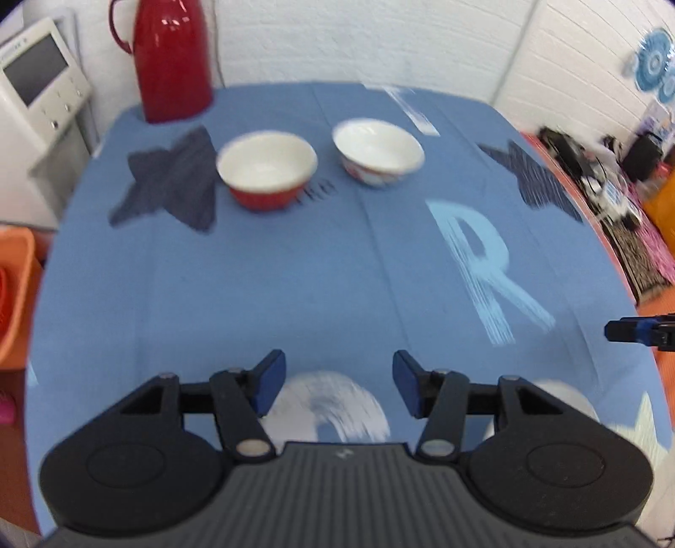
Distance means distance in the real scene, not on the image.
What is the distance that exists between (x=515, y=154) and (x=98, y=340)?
0.716 metres

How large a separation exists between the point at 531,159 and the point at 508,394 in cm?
62.5

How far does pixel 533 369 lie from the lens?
290mm

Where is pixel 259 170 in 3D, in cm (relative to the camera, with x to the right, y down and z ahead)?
(-10.9, -13.4, 35.6)

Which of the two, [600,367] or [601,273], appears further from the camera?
[601,273]

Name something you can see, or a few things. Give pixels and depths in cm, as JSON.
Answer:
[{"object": "red thermos", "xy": [171, 59], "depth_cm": 33.8}]

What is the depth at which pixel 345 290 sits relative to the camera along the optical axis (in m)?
0.305

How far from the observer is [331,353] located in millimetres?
269

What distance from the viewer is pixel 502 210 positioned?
0.415 m

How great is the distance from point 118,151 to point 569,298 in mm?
706

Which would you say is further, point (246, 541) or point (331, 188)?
point (331, 188)

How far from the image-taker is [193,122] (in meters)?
0.425

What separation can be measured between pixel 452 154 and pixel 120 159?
1.746ft

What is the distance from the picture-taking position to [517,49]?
52.4cm

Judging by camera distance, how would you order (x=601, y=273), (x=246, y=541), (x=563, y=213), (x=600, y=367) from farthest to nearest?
(x=563, y=213) → (x=601, y=273) → (x=600, y=367) → (x=246, y=541)

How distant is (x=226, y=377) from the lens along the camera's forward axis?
0.302 ft

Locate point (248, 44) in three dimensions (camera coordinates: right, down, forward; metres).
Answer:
(-0.188, -0.443, 0.444)

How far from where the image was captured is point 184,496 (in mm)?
41
